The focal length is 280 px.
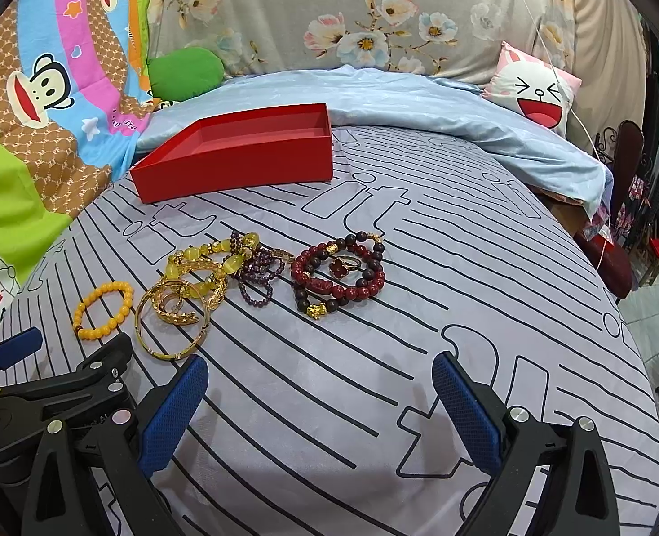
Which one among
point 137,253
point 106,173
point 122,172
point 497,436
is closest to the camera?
point 497,436

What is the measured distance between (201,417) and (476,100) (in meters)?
1.13

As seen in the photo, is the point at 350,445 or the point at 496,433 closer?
the point at 496,433

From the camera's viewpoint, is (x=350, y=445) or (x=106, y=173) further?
(x=106, y=173)

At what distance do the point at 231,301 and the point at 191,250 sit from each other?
0.07 m

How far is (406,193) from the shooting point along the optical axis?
0.896ft

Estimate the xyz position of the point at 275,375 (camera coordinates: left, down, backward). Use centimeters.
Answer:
(2.8, 5.7, -13.8)

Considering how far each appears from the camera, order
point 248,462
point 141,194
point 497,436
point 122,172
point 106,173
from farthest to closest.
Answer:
point 122,172 → point 106,173 → point 141,194 → point 248,462 → point 497,436

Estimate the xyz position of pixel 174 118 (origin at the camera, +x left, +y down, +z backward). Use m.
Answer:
(0.360, -0.357, -0.512)

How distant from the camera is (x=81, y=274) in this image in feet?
0.66

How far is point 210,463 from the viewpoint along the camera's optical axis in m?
0.10

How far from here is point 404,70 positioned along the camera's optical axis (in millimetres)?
991

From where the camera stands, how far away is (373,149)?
368 millimetres

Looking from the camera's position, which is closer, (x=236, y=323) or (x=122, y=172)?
(x=236, y=323)

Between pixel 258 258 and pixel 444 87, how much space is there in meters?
1.10

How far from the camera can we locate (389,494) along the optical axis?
8.9cm

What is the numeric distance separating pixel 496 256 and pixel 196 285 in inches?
9.15

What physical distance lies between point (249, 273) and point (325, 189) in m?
0.13

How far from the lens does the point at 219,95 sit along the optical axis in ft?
2.42

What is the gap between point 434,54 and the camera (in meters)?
0.89

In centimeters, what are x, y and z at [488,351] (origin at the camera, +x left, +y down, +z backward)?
(-9.5, 4.8, -14.1)

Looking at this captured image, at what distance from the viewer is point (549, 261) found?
0.640 ft

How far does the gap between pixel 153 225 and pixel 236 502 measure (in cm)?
26.9
